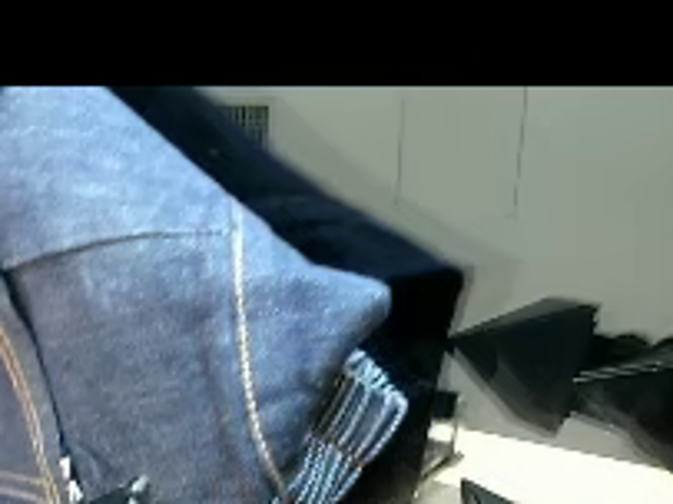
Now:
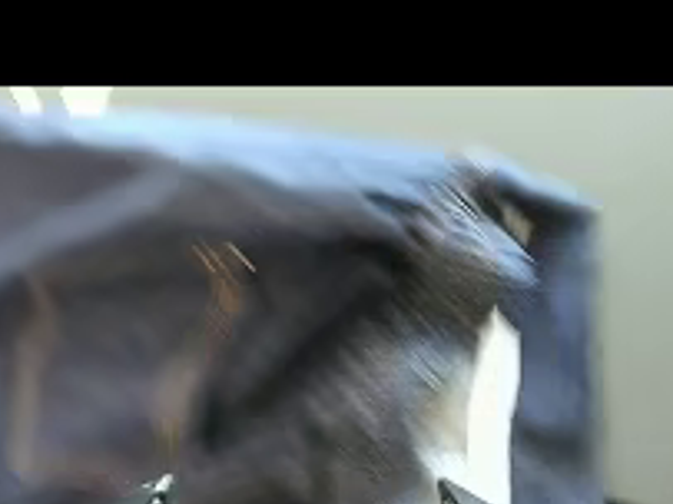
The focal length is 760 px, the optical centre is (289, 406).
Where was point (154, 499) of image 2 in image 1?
on the gripper
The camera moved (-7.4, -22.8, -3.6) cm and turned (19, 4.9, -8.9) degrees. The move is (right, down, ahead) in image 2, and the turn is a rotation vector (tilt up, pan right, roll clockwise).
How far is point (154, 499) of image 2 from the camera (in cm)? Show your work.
Same point in image 1: it moves with the camera, so can't triangulate
Estimated depth ≈ 16.0 cm
